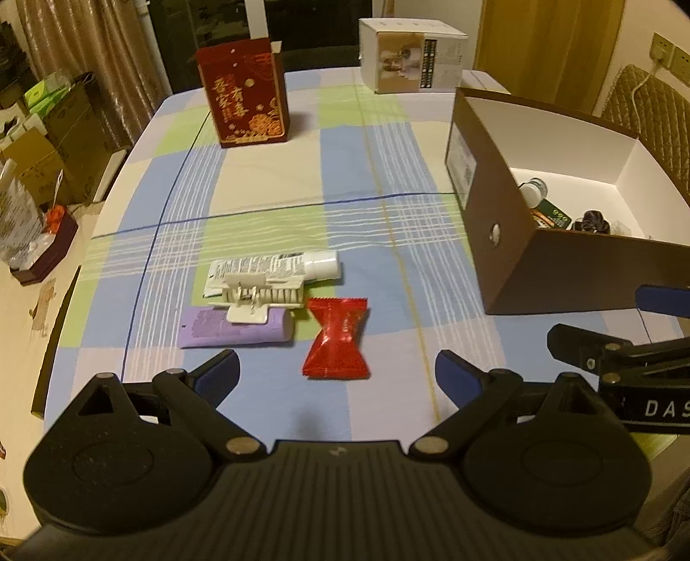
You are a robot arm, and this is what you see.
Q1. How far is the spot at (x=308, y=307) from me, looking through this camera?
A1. approx. 28 centimeters

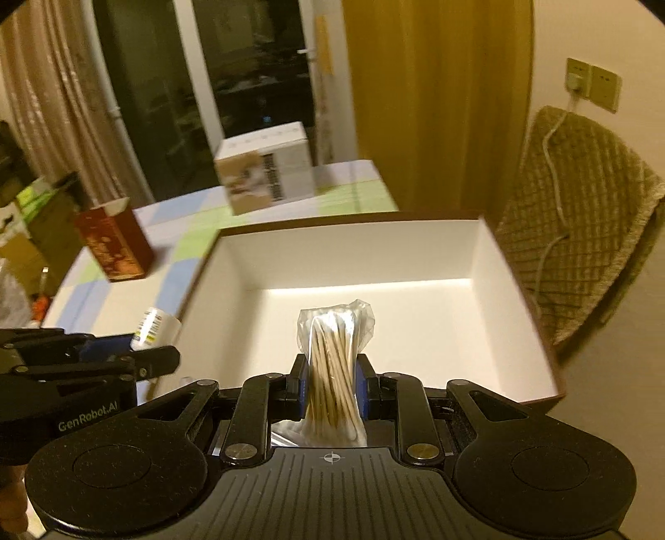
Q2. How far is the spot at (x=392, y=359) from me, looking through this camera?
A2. approx. 37 centimeters

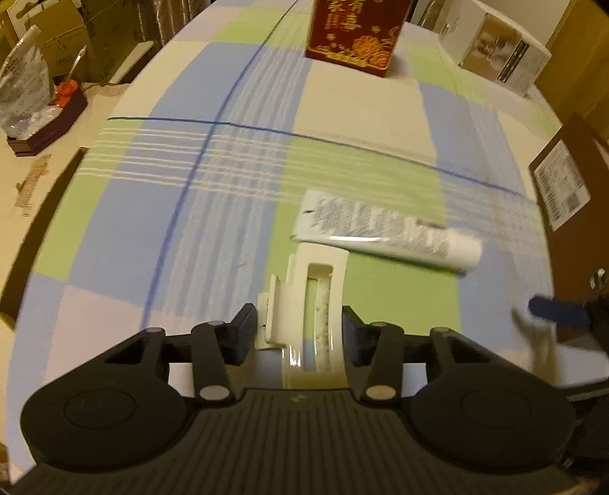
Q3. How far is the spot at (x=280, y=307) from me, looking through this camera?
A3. approx. 15 centimeters

